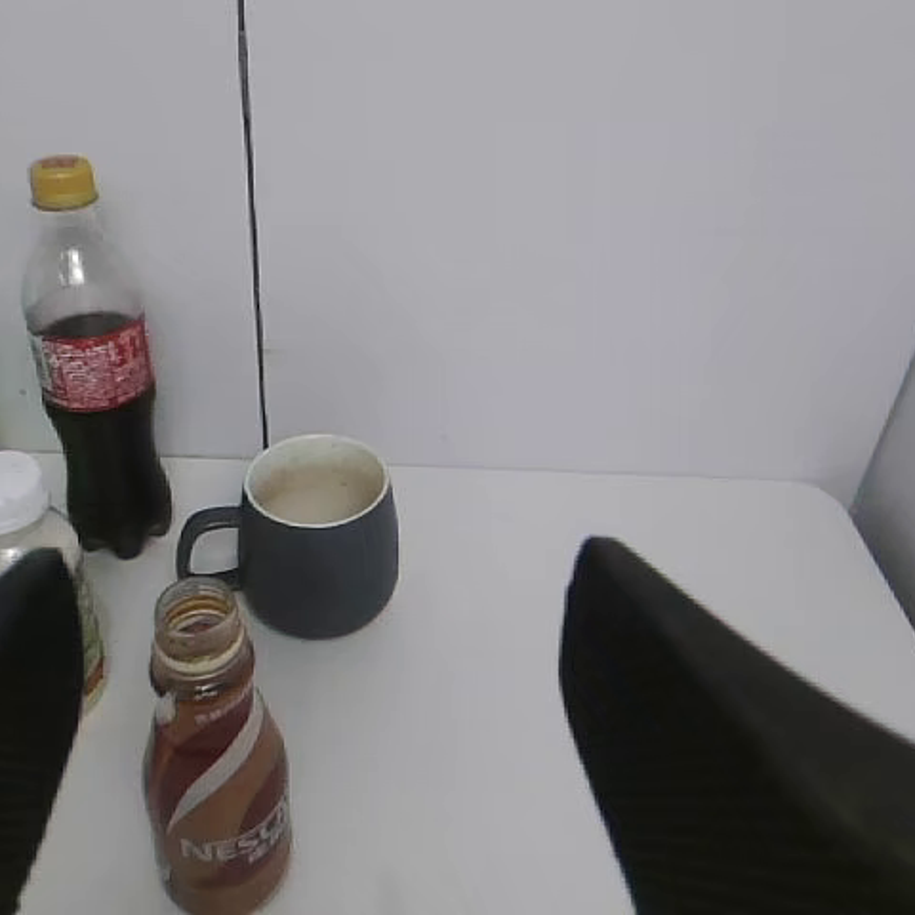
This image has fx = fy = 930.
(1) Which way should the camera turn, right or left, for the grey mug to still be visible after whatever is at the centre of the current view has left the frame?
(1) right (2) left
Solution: 2
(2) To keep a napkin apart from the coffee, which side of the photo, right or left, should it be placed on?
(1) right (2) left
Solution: 1
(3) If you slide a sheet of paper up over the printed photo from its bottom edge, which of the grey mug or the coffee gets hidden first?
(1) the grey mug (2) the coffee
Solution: 2
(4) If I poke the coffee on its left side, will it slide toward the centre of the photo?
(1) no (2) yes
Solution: 2
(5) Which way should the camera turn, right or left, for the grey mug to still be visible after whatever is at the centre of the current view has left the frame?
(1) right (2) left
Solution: 2
